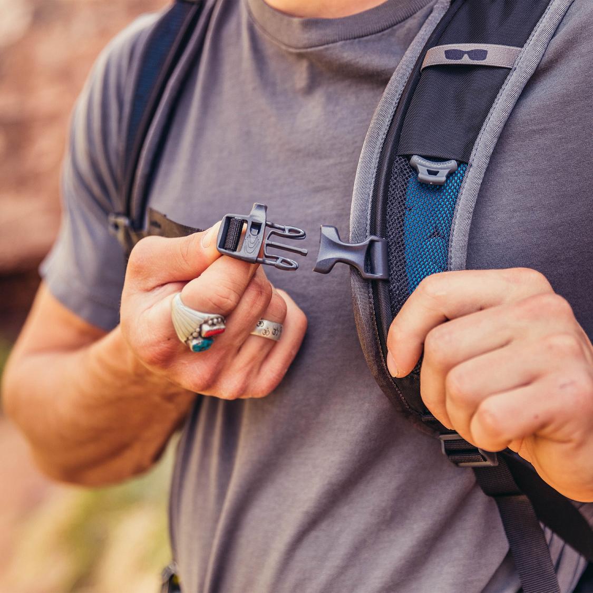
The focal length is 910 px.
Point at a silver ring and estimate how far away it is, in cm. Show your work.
Pixel: (195, 326)
Endpoints: (171, 307), (213, 340)
Size in the image = √((213 − 171)² + (340 − 307)²) = 53 px
Real size ≈ 2.9 cm
Distance = focal length × real size ÷ size in the image = 910 × 2.9 ÷ 53 = 49.8 cm
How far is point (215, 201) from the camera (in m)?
0.609
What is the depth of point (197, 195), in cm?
61.5
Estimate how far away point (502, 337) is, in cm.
44.5
